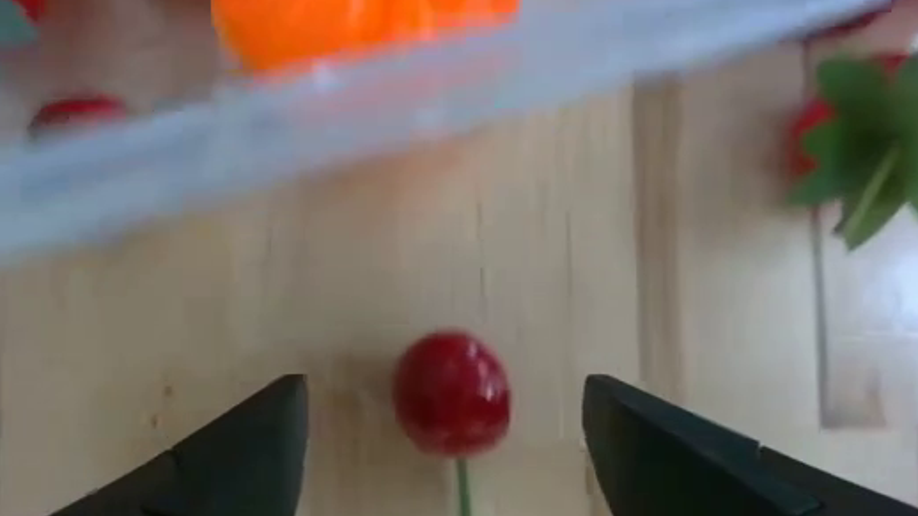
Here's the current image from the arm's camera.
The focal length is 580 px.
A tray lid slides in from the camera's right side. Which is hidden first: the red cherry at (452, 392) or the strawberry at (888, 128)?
The strawberry

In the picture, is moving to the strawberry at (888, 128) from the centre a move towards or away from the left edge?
Away from

